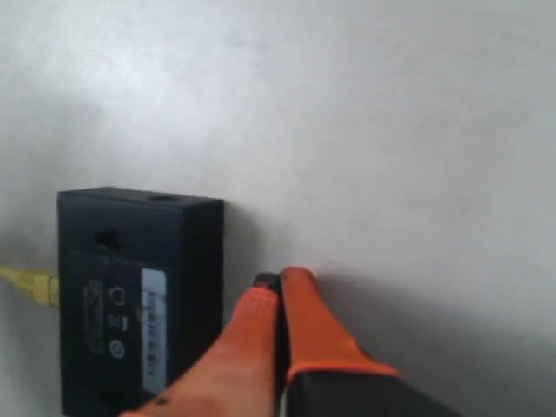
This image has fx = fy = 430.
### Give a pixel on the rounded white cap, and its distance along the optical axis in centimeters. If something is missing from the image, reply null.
null

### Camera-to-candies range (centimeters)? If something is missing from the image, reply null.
null

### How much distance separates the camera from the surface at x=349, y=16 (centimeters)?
12.0 cm

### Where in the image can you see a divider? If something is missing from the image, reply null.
null

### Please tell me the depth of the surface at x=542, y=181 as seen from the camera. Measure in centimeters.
10.4 cm

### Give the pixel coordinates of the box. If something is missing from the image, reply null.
x=140, y=287

